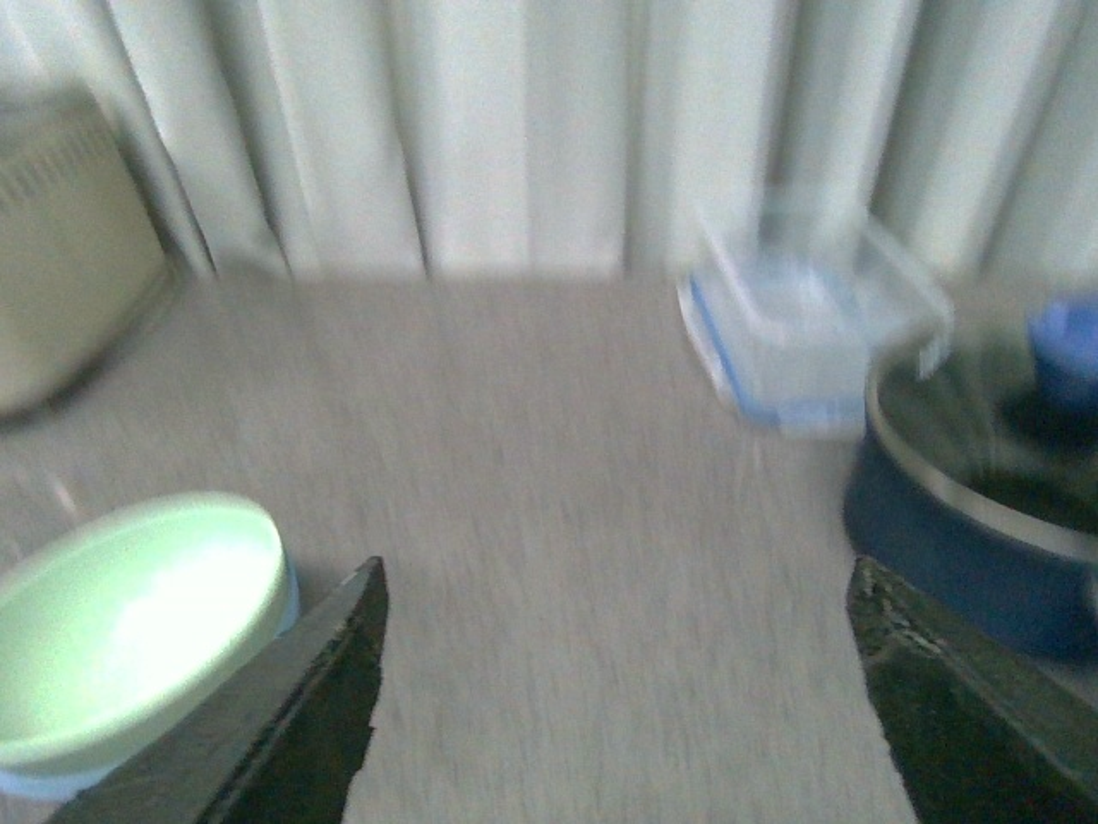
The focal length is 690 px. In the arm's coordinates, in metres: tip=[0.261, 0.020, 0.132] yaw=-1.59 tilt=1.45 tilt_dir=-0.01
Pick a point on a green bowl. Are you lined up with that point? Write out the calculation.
Green bowl: pixel (138, 617)
Going straight down, the gripper lands: below the image
Error right in the image ≈ -0.223 m
Error up in the image ≈ 0.141 m
Image right, in the arm's axes = (cos(yaw), sin(yaw)) = (cos(-1.59), sin(-1.59)) = (-0.019, -1.000)
Image up, in the arm's axes = (-sin(yaw), cos(yaw)) = (1.000, -0.019)
Move = error right × image right + error up × image up = -0.223 × (-0.019, -1.000) + 0.141 × (1.000, -0.019) = (0.145, 0.220) m
Target = tip + move = (0.261, 0.020) + (0.145, 0.220) = (0.406, 0.240) m
Length of the move = √(0.145² + 0.220²) = 0.263 m
Lined up (within 0.02 m)? 0.263 ≥ 0.02, so no
